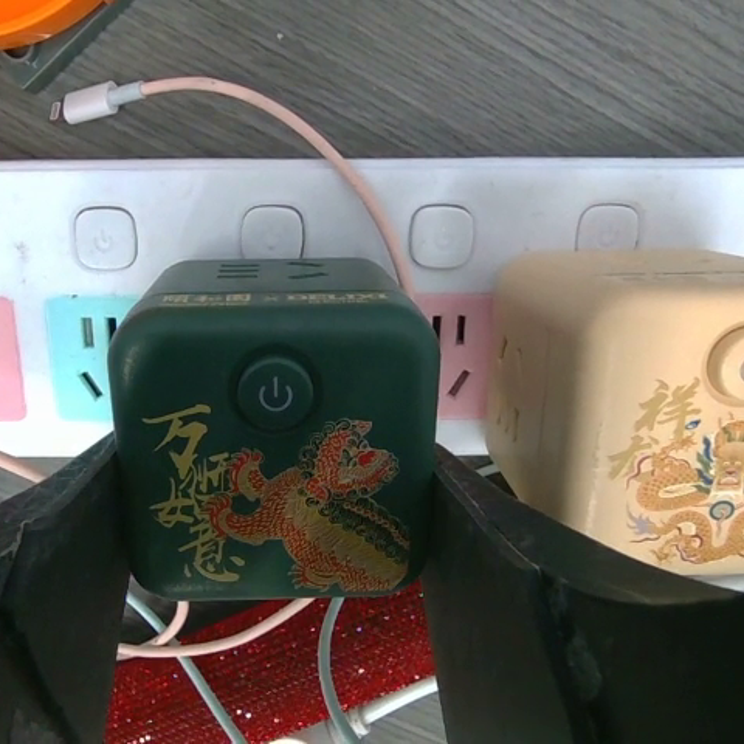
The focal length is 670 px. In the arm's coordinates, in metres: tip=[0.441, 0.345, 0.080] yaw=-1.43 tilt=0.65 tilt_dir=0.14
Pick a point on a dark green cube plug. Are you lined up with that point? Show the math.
Dark green cube plug: at (276, 352)
Going straight down, the gripper lands at: (278, 449)
Error right in the picture ≈ 0.000 m
Error up in the picture ≈ 0.028 m
Picture right, in the arm's axes = (cos(yaw), sin(yaw)) = (cos(-1.43), sin(-1.43)) = (0.140, -0.990)
Picture up, in the arm's axes = (-sin(yaw), cos(yaw)) = (0.990, 0.140)
Move = error right × picture right + error up × picture up = 0.000 × (0.140, -0.990) + 0.028 × (0.990, 0.140) = (0.028, 0.004) m
Target = tip + move = (0.441, 0.345) + (0.028, 0.004) = (0.469, 0.349) m
Distance to move = √(0.028² + 0.004²) = 0.028 m
Lined up (within 0.02 m)? 0.028 ≥ 0.02, so no
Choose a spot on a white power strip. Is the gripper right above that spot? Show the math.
White power strip: at (20, 236)
Going straight down, the gripper lands at: (278, 449)
Error right in the picture ≈ -0.065 m
Error up in the picture ≈ 0.046 m
Picture right, in the arm's axes = (cos(yaw), sin(yaw)) = (cos(-1.43), sin(-1.43)) = (0.140, -0.990)
Picture up, in the arm's axes = (-sin(yaw), cos(yaw)) = (0.990, 0.140)
Move = error right × picture right + error up × picture up = -0.065 × (0.140, -0.990) + 0.046 × (0.990, 0.140) = (0.036, 0.071) m
Target = tip + move = (0.441, 0.345) + (0.036, 0.071) = (0.477, 0.416) m
Distance to move = √(0.036² + 0.071²) = 0.080 m
Lined up (within 0.02 m)? 0.080 ≥ 0.02, so no
